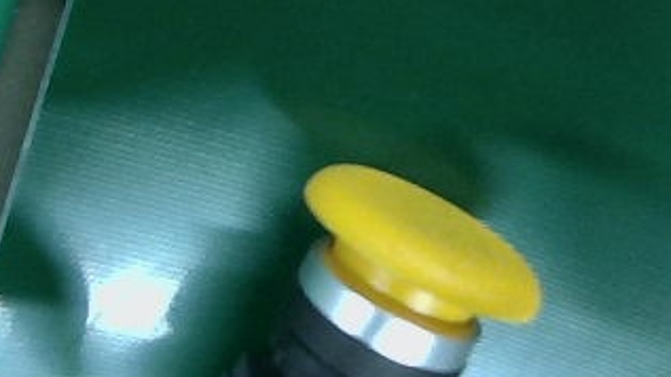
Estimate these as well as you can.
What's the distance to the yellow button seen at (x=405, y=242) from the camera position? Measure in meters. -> 0.141 m.
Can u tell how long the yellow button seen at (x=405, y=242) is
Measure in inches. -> About 1.5 in.
